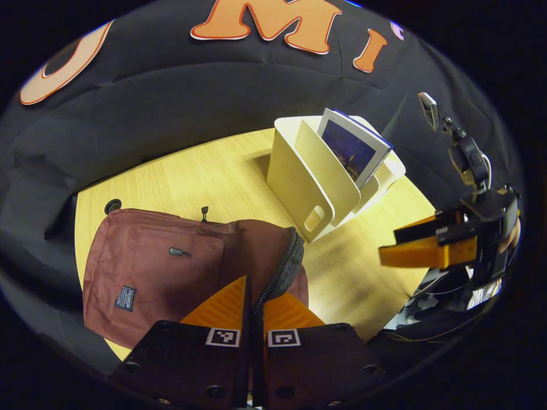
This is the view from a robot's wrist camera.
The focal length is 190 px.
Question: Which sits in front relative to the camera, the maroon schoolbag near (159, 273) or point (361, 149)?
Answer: The maroon schoolbag near (159, 273).

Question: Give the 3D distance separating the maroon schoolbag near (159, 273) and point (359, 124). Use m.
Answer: 0.487 m.

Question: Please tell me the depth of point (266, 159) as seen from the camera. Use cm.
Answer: 54.3 cm.

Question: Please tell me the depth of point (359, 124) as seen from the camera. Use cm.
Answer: 32.3 cm.

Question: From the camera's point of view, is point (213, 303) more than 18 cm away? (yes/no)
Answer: No.

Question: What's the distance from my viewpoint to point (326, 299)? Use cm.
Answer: 34.1 cm.

